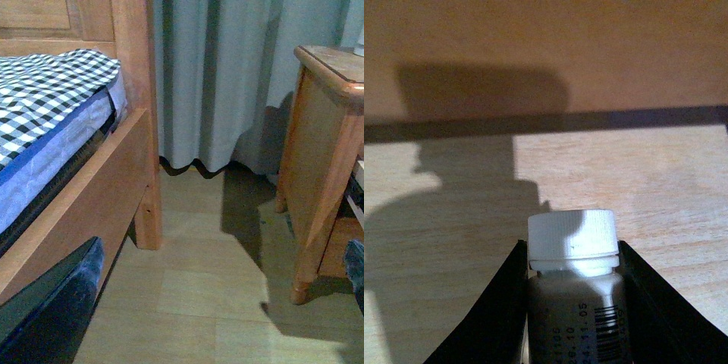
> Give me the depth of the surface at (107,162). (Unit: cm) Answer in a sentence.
Seen from the camera, the surface at (107,162) lies at a depth of 42.1 cm.
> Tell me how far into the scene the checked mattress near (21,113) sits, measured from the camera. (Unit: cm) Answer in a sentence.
The camera sees the checked mattress near (21,113) at a depth of 31.3 cm.
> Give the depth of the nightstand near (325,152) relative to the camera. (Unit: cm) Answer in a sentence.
The nightstand near (325,152) sits 50.7 cm from the camera.
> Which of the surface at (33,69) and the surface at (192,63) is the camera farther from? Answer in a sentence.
Checking the surface at (33,69) against the surface at (192,63), the farther from the camera turns out to be the surface at (192,63).
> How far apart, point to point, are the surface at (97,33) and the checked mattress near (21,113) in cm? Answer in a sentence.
The surface at (97,33) and the checked mattress near (21,113) sit about 31.6 cm from each other.
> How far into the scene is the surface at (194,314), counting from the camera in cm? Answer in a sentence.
The distance between the camera and the surface at (194,314) comes out to 64.5 cm.
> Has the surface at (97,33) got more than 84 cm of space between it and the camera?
no
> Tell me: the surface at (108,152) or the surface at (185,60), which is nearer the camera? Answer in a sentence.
Between the surface at (185,60) and the surface at (108,152), the nearer to the camera turns out to be the surface at (108,152).
